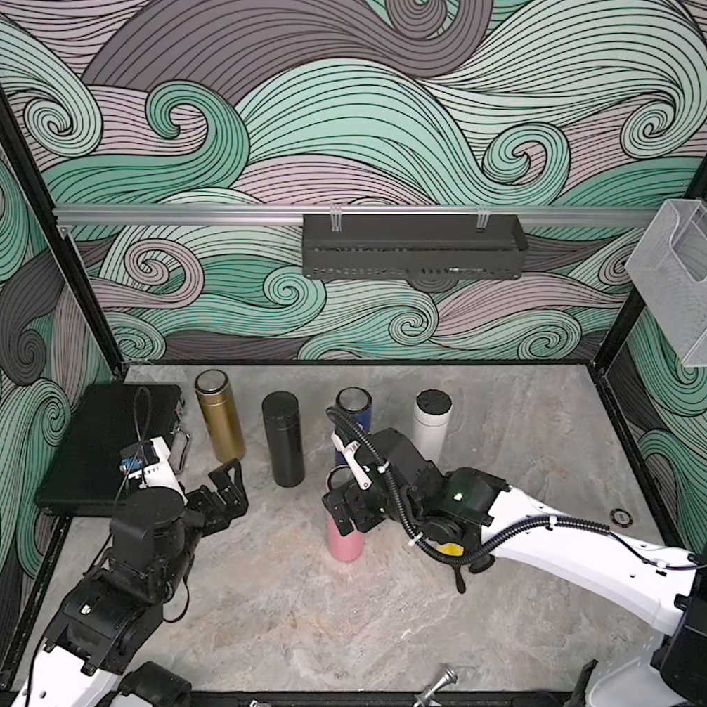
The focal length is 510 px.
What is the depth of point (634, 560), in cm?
45.4
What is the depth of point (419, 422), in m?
0.879
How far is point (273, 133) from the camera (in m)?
0.880
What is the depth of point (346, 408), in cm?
87.0
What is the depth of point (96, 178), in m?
0.939
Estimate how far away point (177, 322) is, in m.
1.186
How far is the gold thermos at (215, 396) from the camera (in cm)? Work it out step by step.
Physical size ≈ 11.2 cm
Edge pixels: (206, 369), (224, 424)
Size in pixels = √((224 − 206)² + (424 − 369)²) = 58 px
Distance = focal length × physical size ÷ size in pixels = 510 × 11.2 ÷ 58 = 98.5 cm
